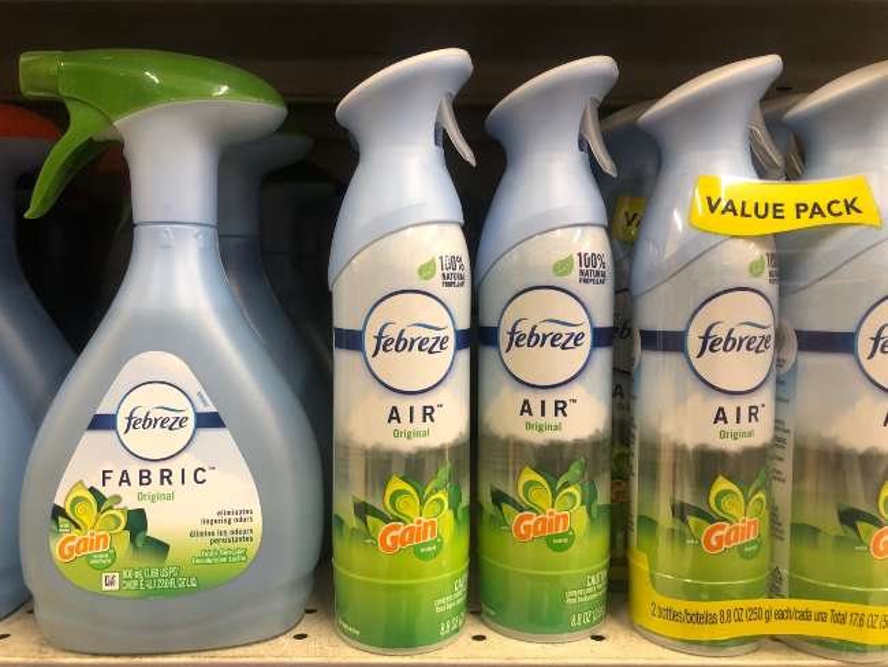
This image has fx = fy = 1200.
<question>please estimate depth for the light blue can cap @ (399,151)
Reply in plain English.</question>
<answer>Seen from the camera, the light blue can cap @ (399,151) lies at a depth of 485 millimetres.</answer>
<question>How wide is the febreze aerosol can @ (399,365), for grasping purposes? Reply in plain English.</question>
<answer>The estimated width of the febreze aerosol can @ (399,365) is 53 millimetres.</answer>
<question>Across, is the light blue can cap @ (399,151) bigger than 40 millimetres?</question>
<answer>yes</answer>
<question>From the image, estimate how long the febreze fabric spray bottle @ (167,391) really is. Reply in plain English.</question>
<answer>The overall length of the febreze fabric spray bottle @ (167,391) works out to 246 millimetres.</answer>
<question>The febreze aerosol can @ (399,365), length end to end? Reply in plain English.</question>
<answer>The longest side of the febreze aerosol can @ (399,365) is approximately 241 millimetres.</answer>
<question>What's the range from the camera to the febreze fabric spray bottle @ (167,391)? Reply in plain English.</question>
<answer>From where the picture was taken, the febreze fabric spray bottle @ (167,391) is about 488 millimetres away.</answer>
<question>What size is the light blue can cap @ (399,151) along its longest edge? Reply in plain English.</question>
<answer>Measured end to end, the light blue can cap @ (399,151) is approximately 104 millimetres.</answer>
